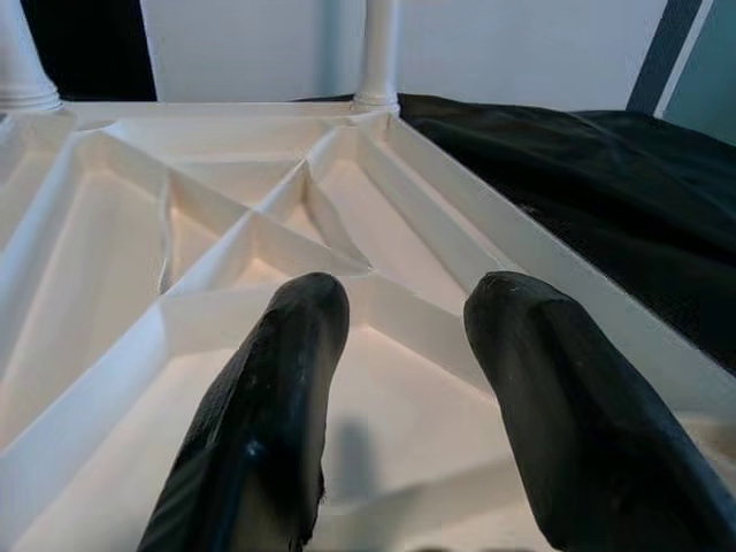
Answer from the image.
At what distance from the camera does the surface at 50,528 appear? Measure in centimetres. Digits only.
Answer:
15.6
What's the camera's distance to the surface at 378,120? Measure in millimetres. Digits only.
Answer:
480
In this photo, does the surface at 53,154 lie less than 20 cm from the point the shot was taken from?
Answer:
no
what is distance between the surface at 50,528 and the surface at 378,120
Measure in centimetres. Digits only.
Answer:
42.3
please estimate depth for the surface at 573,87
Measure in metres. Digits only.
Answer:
0.808
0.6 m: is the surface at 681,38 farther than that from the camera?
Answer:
yes
